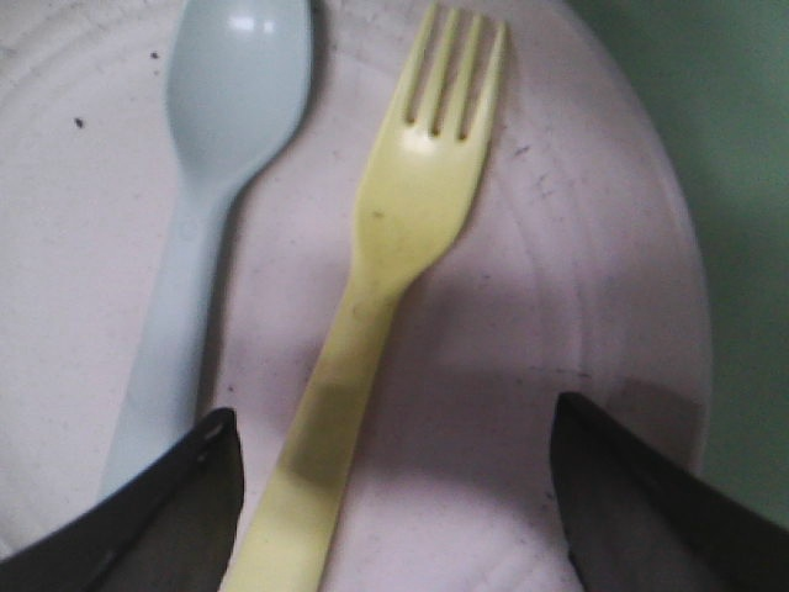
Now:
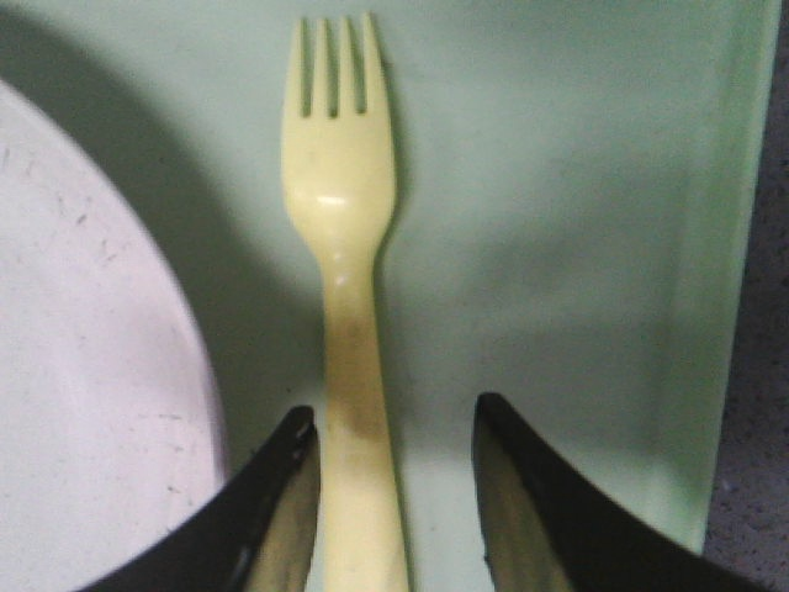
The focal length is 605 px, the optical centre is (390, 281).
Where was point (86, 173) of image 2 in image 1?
[617, 91]
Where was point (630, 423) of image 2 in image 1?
out of view
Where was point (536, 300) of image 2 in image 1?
out of view
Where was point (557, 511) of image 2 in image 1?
on the gripper
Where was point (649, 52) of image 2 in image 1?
out of view
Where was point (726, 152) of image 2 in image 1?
out of view
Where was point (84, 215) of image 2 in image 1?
[529, 146]
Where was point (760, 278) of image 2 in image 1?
out of view
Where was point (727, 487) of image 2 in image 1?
out of view
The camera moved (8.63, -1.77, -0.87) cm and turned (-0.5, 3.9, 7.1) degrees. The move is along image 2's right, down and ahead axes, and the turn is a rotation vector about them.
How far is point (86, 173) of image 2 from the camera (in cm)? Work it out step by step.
In image 1: (617, 91)
Lens distortion: small
Without the rotation = (617, 91) rotated by (0.5, -3.9, -7.1) degrees = (547, 66)
Shift in x = 547 − 86 = 461 px
Pixels from centre = 547 − 390 = 157 px
Depth = (focal length × move right − pixels from centre × move ahead) ÷ shift = (605 × 8.63 − 157 × (-0.87)) ÷ 461 = (5221.15 − (-136.59)) ÷ 461 = 5357.74 ÷ 461 = 11.6 cm
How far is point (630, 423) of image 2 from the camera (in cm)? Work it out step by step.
In image 1: out of view, so can't triangulate
Depth by eye ≈ 15.0 cm
